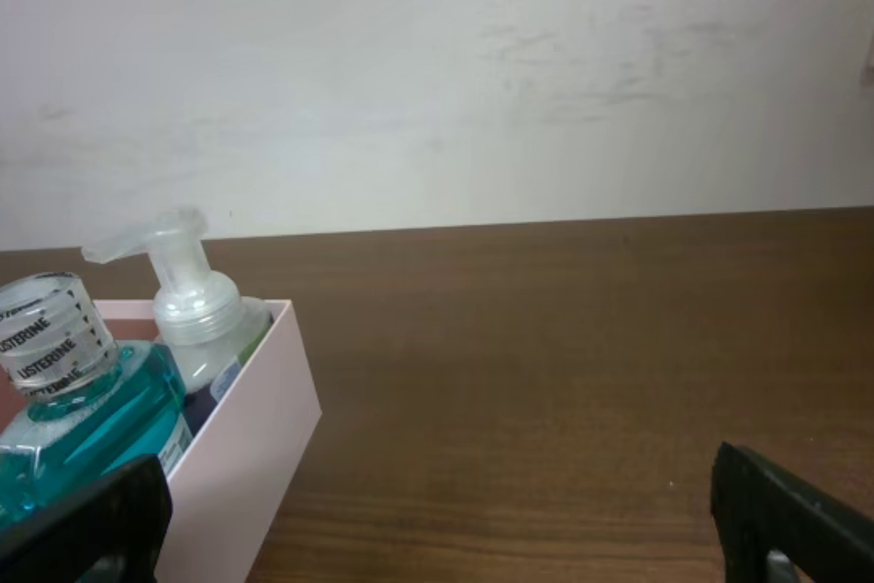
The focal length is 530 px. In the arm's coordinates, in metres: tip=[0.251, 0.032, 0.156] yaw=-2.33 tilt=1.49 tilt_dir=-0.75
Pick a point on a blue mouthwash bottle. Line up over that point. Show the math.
Blue mouthwash bottle: at (76, 412)
Where the gripper would land: below the image
Error right in the image: about -0.123 m
Error up in the image: about 0.069 m
Image right, in the arm's axes = (cos(yaw), sin(yaw)) = (cos(-2.33), sin(-2.33)) = (-0.688, -0.725)
Image up, in the arm's axes = (-sin(yaw), cos(yaw)) = (0.725, -0.688)
Move = error right * image right + error up * image up = -0.123 * (-0.688, -0.725) + 0.069 * (0.725, -0.688) = (0.135, 0.042) m
New position = tip + move = (0.251, 0.032) + (0.135, 0.042) = (0.386, 0.074) m
Length of the move = sqrt(0.135^2 + 0.042^2) = 0.141 m
Lined up to begin with (within 0.02 m)? 0.141 >= 0.02, so no
